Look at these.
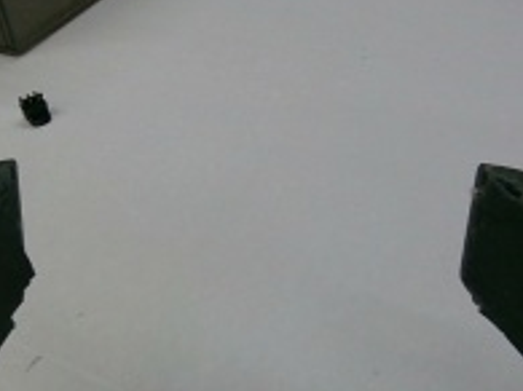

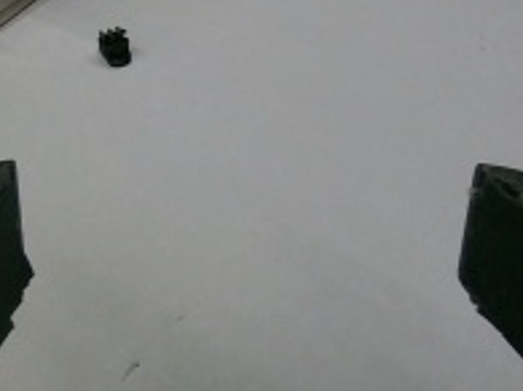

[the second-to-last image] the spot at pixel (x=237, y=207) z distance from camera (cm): 20.6
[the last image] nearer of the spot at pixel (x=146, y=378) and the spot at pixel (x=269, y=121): spot at pixel (x=146, y=378)
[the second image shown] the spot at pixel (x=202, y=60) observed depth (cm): 23.4
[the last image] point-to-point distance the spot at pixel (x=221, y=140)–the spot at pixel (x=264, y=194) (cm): 2.8
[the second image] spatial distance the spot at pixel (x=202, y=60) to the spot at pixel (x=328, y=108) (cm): 5.5
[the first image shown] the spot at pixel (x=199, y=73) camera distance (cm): 27.9
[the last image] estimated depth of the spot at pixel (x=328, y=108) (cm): 22.1
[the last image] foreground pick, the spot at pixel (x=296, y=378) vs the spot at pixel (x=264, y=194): spot at pixel (x=296, y=378)
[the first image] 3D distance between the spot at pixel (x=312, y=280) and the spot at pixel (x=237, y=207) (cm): 4.1
